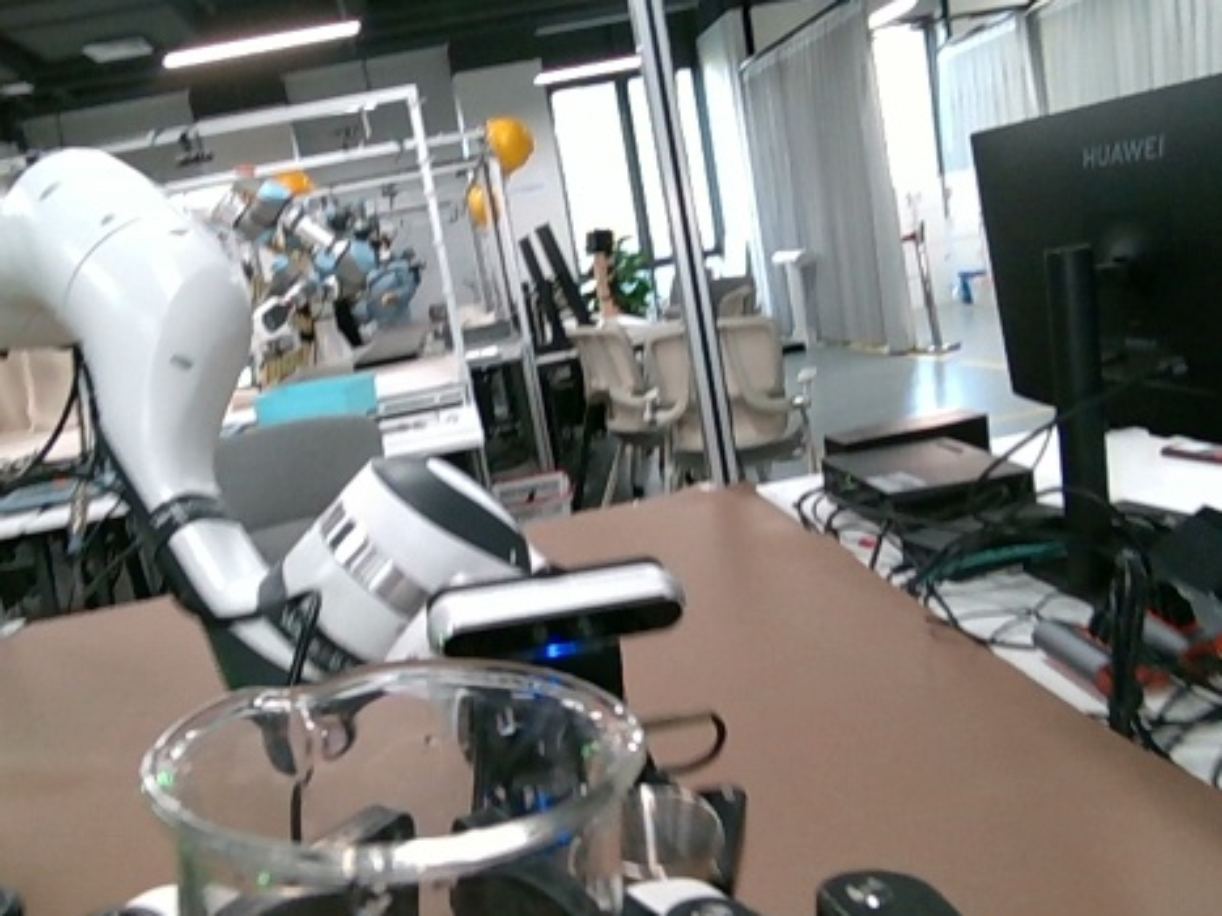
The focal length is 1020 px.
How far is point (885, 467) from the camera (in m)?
1.350
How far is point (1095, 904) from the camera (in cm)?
55.3
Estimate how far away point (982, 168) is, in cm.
115.3
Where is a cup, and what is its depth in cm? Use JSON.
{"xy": [401, 880], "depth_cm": 9.4}
